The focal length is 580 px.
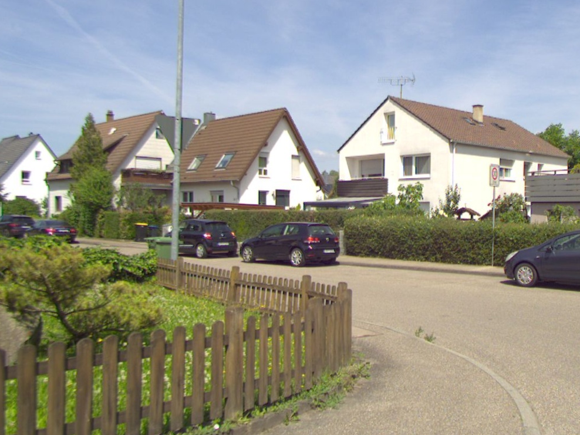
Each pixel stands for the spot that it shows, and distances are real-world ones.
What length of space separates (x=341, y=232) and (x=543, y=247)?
10460 millimetres

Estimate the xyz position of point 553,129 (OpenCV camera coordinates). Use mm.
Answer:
(28683, -9293, 60659)

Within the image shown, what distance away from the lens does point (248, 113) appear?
4563 cm

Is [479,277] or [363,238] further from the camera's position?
[363,238]

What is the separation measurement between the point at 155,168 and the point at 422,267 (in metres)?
33.5

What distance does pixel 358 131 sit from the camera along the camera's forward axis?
36.6 meters

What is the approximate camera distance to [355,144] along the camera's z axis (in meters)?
36.9

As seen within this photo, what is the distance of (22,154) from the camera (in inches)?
2661

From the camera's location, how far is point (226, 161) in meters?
45.2

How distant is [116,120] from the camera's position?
53422 millimetres

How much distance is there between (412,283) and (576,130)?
53.5 meters

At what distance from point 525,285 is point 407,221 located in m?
6.92

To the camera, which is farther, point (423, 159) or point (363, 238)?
point (423, 159)

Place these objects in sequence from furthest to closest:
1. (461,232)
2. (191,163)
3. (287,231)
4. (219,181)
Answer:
(191,163), (219,181), (287,231), (461,232)

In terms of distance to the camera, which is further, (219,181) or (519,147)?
(219,181)

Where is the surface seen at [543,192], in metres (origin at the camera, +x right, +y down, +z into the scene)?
(10.63, -1.01, 23.32)

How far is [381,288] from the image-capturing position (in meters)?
13.2

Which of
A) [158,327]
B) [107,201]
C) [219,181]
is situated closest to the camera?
[158,327]

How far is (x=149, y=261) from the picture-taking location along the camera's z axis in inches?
452

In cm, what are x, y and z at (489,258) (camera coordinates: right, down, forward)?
(640, 126, 1796)

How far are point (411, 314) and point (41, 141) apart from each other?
6662 cm

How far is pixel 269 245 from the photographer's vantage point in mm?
20827

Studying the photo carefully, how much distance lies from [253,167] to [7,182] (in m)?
37.0
